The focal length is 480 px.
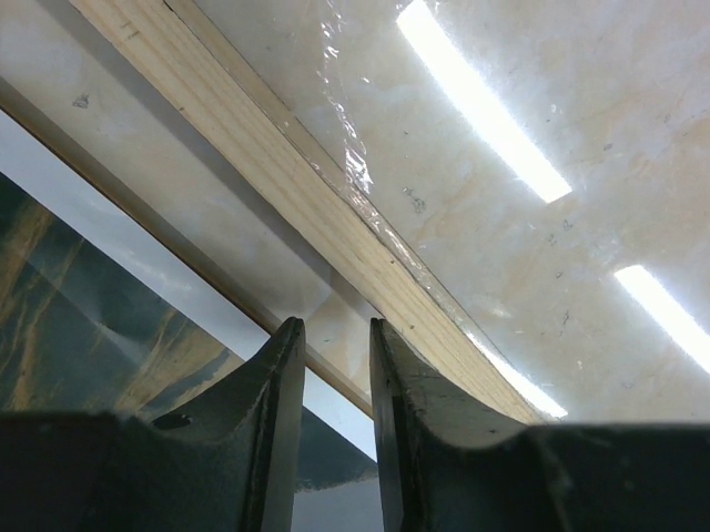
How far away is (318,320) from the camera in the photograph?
0.162m

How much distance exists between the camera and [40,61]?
0.376 ft

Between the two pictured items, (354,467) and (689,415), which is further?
(689,415)

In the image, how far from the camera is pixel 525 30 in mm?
140

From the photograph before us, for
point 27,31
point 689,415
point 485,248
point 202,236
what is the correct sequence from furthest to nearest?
point 689,415 > point 485,248 > point 202,236 > point 27,31

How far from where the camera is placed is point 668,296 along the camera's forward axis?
19.4cm

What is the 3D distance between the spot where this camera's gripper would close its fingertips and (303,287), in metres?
0.018

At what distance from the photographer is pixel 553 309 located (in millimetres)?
183

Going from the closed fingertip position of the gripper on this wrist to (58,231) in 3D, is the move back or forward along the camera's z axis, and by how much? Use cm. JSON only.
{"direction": "back", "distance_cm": 2.3}

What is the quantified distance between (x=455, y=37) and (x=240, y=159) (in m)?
0.070

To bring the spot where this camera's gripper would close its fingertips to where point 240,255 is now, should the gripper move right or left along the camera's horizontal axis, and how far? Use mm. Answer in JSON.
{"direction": "left", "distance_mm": 30}

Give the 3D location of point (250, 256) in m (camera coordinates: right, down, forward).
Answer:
(-0.033, -0.003, 0.147)

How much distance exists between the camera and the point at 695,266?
19.1 cm

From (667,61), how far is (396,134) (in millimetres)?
91

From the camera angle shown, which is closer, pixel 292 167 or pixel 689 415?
pixel 292 167

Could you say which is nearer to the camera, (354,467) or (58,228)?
(58,228)

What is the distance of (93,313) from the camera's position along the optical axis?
138 millimetres

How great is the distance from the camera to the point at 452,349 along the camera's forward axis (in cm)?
17.4

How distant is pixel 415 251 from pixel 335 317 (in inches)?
1.37

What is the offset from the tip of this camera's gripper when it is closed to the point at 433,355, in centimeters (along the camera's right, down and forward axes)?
(3.4, 1.2, 2.3)

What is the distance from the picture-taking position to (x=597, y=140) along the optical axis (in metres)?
0.159

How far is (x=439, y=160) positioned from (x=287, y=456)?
3.82 inches

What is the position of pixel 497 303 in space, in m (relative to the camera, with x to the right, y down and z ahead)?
(0.051, 0.014, 0.176)

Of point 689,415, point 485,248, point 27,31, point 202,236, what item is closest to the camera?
point 27,31

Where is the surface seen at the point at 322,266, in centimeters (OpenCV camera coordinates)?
(-1.1, 0.0, 15.4)

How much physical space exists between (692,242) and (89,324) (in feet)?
0.703

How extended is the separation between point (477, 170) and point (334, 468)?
122 millimetres
